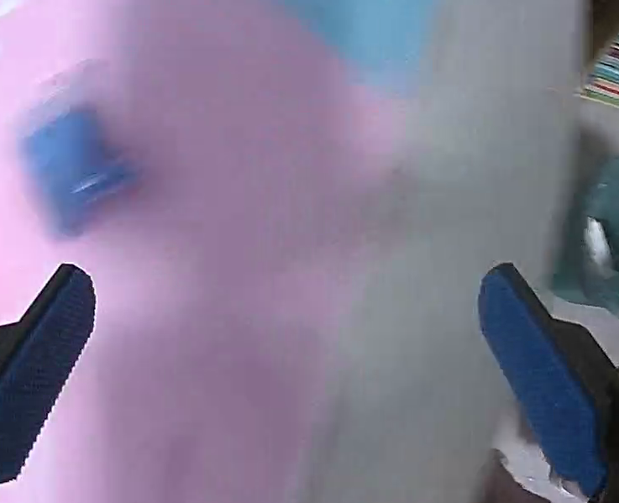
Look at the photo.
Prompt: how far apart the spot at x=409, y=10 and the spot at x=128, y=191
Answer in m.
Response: It comes to 0.138 m.

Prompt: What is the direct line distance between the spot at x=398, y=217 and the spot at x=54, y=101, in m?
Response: Looks like 0.160 m.

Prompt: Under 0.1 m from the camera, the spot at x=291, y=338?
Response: No

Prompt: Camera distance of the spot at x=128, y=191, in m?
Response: Estimated at 0.200 m.

